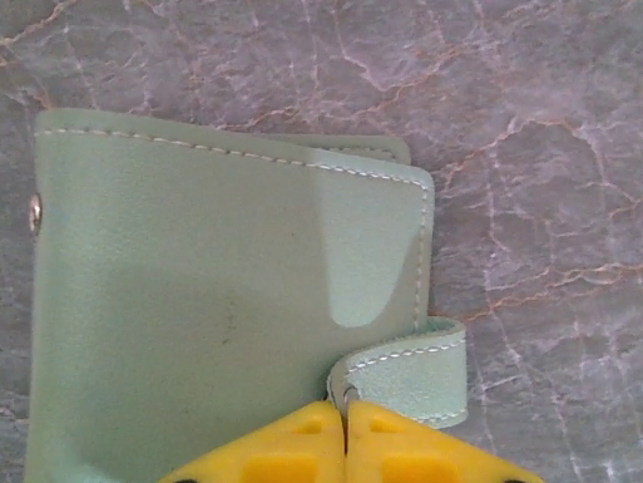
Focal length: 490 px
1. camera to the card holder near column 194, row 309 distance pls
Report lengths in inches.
3.5 in
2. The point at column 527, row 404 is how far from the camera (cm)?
11.5 cm
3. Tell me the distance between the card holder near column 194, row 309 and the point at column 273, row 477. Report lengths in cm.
3.2 cm
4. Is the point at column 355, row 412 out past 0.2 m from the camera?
no
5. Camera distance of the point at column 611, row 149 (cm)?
10.6 cm
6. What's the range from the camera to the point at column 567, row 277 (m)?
0.110 m
